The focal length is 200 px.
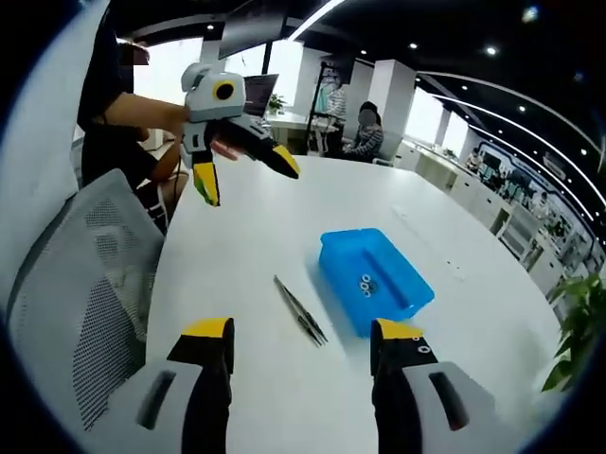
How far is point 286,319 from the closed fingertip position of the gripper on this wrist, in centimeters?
12.8

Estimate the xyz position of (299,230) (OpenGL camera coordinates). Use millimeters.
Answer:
(-10, 1, -398)

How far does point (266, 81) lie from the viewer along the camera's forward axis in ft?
2.403

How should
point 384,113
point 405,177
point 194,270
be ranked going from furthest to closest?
point 384,113, point 405,177, point 194,270

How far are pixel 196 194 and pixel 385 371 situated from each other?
511mm

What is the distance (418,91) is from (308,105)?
2.973 m

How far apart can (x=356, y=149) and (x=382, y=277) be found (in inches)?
79.64

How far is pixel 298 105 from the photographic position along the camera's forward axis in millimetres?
3817

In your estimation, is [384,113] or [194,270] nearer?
[194,270]

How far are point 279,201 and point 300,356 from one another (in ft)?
1.164

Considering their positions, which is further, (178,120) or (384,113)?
(384,113)

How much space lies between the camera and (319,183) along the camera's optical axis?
616 millimetres

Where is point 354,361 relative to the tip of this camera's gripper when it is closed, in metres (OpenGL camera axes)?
(0.057, -0.098, -0.075)

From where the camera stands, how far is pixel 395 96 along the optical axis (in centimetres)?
318.6

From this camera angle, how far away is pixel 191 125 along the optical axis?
0.643 ft

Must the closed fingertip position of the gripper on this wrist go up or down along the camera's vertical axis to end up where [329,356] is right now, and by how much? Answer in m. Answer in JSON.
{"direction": "down", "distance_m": 0.089}

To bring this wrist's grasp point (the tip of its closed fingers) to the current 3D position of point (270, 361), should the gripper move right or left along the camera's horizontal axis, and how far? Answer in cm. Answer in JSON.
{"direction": "left", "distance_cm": 4.3}

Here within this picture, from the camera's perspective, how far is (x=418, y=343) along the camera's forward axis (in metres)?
0.071

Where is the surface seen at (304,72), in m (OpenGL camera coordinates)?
(-0.002, 3.485, -3.373)

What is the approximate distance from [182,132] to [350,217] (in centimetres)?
39.8

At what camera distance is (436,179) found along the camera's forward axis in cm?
260.9

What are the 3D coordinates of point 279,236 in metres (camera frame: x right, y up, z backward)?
(-0.046, -0.011, -0.370)

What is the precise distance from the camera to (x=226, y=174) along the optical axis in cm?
56.5

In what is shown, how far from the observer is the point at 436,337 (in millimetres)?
231

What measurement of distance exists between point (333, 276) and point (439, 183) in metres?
3.260

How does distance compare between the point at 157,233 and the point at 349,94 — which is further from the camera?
the point at 349,94

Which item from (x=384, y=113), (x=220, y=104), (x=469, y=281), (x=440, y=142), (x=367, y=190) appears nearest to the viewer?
(x=220, y=104)
